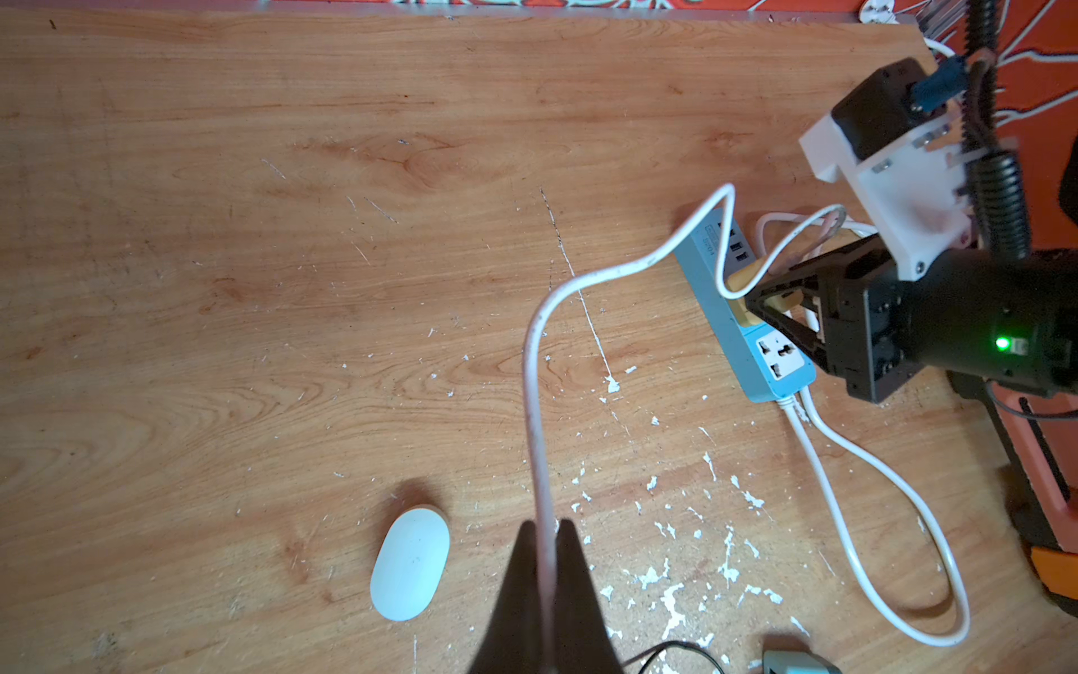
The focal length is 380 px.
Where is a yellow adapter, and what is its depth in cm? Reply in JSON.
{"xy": [740, 280], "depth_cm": 30.3}
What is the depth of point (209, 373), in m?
0.262
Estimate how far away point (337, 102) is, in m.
0.332
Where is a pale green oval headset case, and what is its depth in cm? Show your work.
Position in the image: (409, 563)
Opposite edges: (379, 552), (442, 574)
Apparent size = sqrt((442 - 379)^2 + (574 - 552)^2) = 67 px
Physical size ≈ 4.1 cm
Distance = focal length * physical size / apparent size = 380 * 4.1 / 67 = 23.3 cm
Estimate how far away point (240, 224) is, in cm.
29.0
